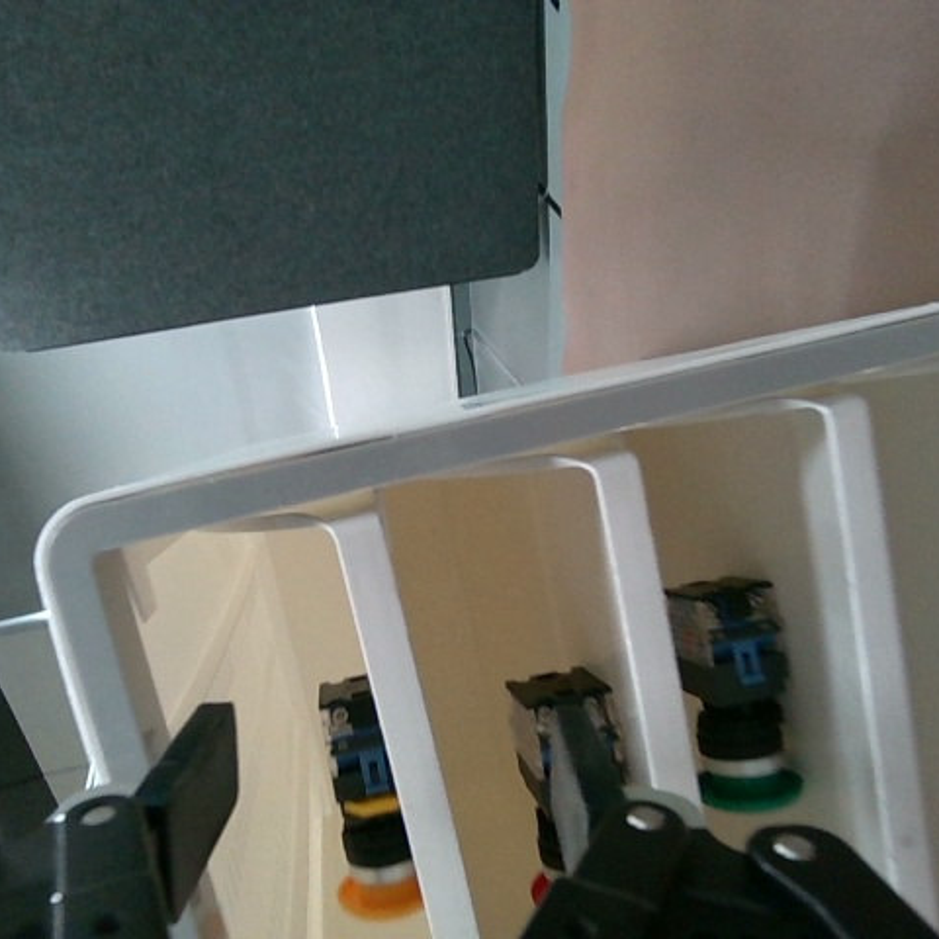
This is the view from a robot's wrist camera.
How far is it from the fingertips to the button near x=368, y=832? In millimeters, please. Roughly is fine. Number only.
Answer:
108
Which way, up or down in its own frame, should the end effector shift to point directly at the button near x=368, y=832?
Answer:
down
